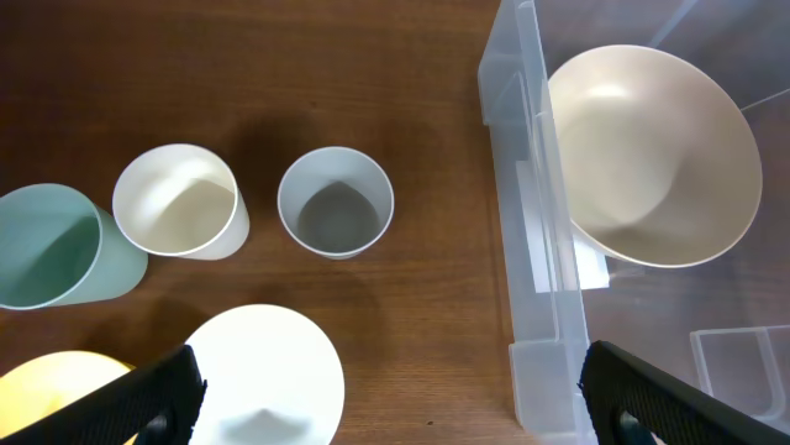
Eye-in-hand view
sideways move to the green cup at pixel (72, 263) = Left by 25.3 centimeters
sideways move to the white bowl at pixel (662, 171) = Right by 25.0 centimeters
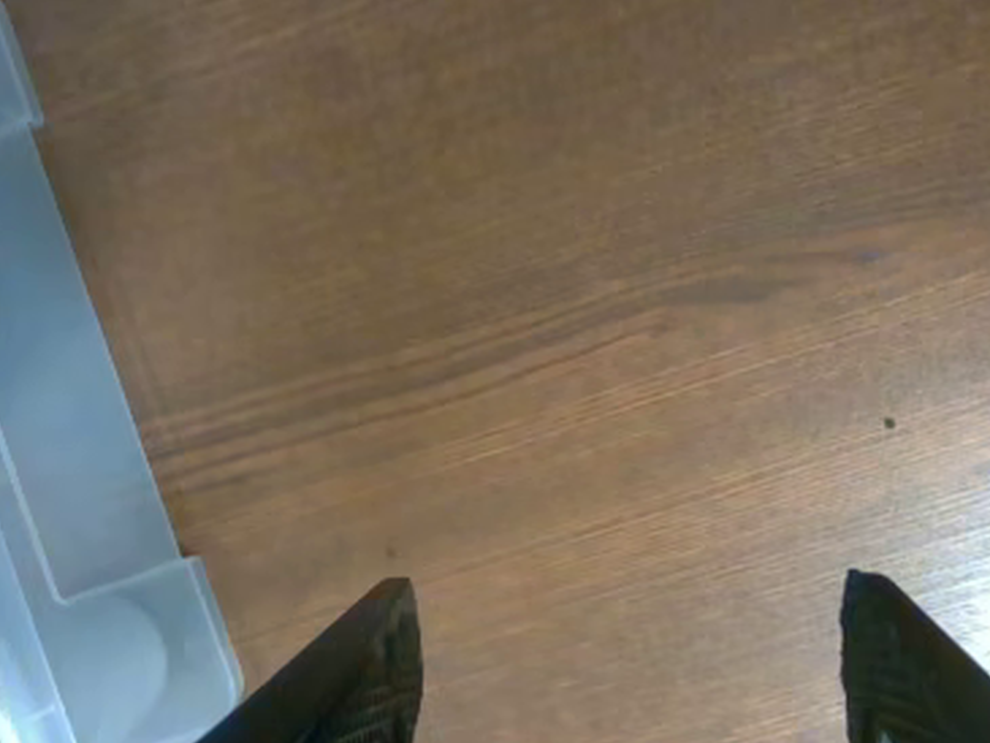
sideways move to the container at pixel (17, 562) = Left by 18.1 centimeters
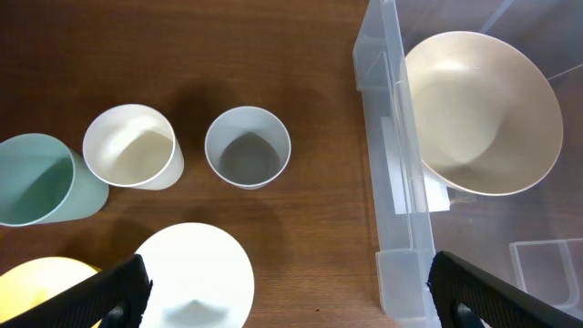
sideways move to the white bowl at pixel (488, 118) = Right by 25.0 centimeters
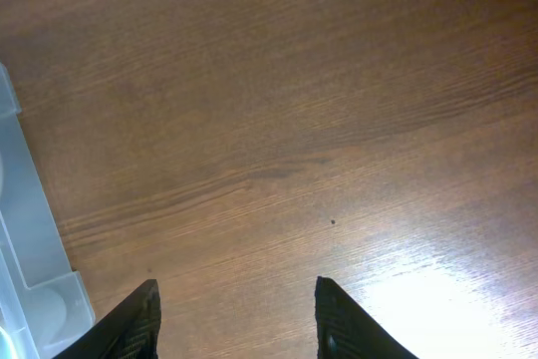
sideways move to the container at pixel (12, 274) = Left by 18.2 centimeters
